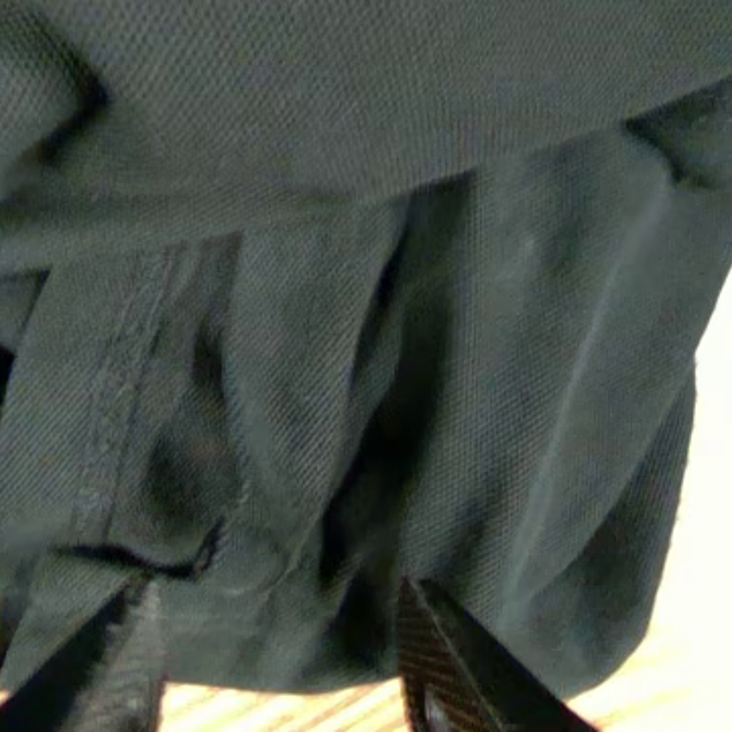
If the gripper moves 1 cm in the direction it points, is it still short of the black garment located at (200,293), or not?
Answer:
yep
How far vertically does the black garment sit from the gripper's forward line, in the gripper's own frame?
Answer:
up by 3.7 cm
Sideways, where's the black garment compared to the fingertips?
Answer:
left by 1.5 cm
